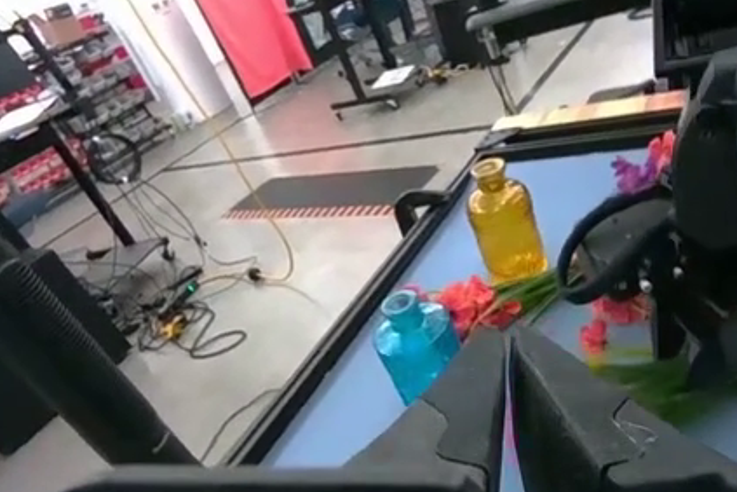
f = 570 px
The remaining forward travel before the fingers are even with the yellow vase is 41 centimetres.
